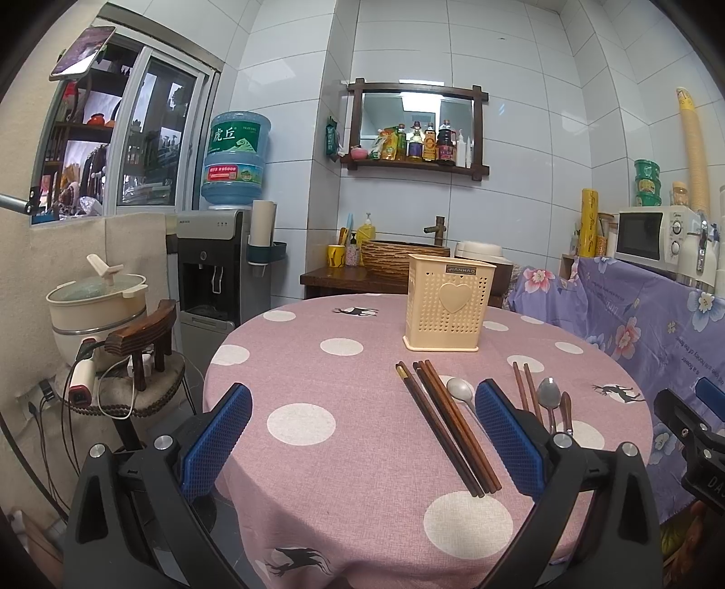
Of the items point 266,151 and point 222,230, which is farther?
point 266,151

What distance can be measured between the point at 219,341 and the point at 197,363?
0.649 ft

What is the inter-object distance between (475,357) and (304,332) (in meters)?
0.31

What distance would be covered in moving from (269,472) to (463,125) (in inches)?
64.04

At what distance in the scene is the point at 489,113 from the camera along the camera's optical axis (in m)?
1.15

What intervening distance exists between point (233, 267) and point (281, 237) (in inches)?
11.75

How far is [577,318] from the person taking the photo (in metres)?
0.87

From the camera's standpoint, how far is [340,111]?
1213 millimetres

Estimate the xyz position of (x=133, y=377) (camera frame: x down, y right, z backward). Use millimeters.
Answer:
(145, -452, -392)

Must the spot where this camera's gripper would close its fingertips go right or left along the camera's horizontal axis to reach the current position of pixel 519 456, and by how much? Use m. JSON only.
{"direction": "right", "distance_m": 0.050}

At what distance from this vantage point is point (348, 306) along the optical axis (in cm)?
68.8

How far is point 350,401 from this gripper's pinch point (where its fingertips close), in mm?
196

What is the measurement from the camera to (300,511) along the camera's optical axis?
0.16 m

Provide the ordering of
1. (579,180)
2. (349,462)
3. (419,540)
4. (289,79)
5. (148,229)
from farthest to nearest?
(579,180) > (289,79) > (148,229) > (349,462) > (419,540)

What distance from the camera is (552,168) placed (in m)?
1.15

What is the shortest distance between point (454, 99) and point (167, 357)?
67.20 inches

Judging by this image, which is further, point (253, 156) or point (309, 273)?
point (309, 273)

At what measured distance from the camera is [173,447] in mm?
61

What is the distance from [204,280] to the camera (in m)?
0.96

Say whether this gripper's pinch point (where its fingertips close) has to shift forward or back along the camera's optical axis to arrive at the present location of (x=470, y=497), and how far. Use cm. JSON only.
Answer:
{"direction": "forward", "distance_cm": 4.3}

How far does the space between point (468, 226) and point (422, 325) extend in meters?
1.09

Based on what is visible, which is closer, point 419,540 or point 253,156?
point 419,540

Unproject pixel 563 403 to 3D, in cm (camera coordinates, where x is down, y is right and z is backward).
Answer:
(13.2, 26.5, -28.2)

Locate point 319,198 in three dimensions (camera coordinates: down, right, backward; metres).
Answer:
(-0.472, -0.199, -1.176)

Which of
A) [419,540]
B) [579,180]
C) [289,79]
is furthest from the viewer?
[579,180]

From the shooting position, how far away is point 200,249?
90.0 cm

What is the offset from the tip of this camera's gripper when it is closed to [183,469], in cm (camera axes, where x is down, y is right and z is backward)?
(1.2, -5.1, 7.4)
